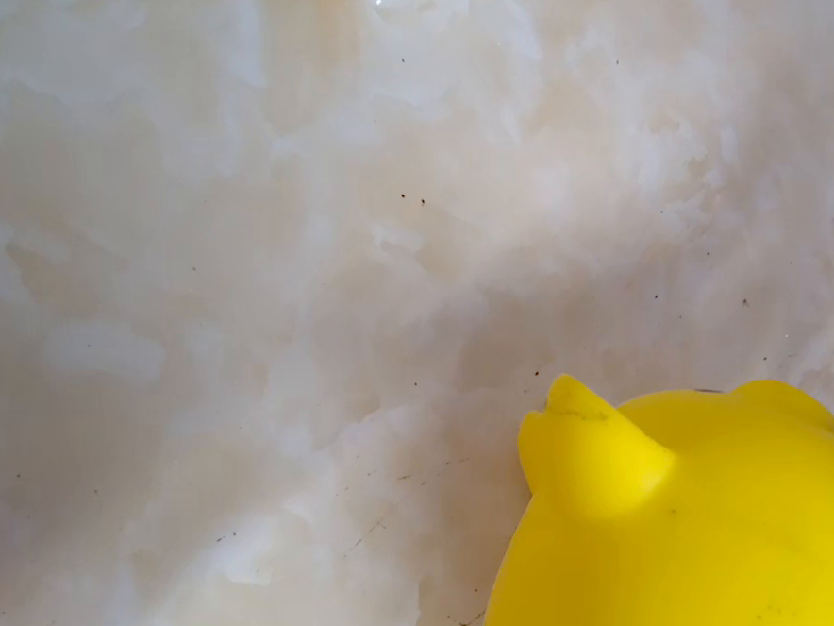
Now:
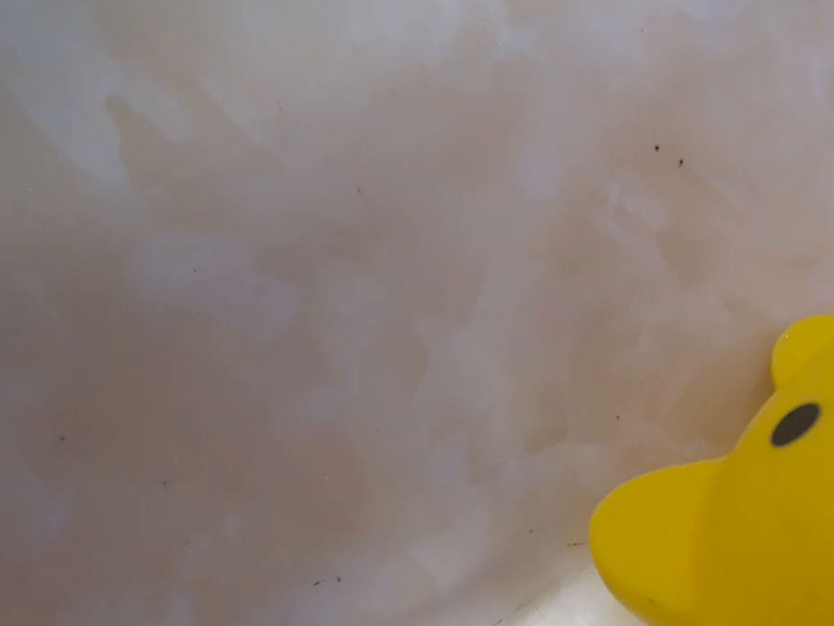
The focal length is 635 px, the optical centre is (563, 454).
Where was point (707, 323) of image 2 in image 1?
[467, 307]
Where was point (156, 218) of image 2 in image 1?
[54, 316]
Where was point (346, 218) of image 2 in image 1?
[188, 289]
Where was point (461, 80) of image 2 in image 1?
[251, 181]
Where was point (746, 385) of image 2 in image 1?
[507, 343]
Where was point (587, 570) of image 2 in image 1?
[417, 494]
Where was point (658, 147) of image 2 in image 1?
[403, 195]
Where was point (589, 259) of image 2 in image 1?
[370, 280]
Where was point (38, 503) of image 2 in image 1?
[9, 522]
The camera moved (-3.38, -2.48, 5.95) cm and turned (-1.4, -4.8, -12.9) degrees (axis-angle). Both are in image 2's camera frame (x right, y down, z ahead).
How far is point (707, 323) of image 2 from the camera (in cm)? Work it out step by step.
Match in image 1: (467, 307)
Lens distortion: small, but non-square pixels can throw off triangulation
Depth ≈ 13.9 cm
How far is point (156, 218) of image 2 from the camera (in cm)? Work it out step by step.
Match in image 1: (54, 316)
Lens distortion: small, but non-square pixels can throw off triangulation
Depth ≈ 10.6 cm
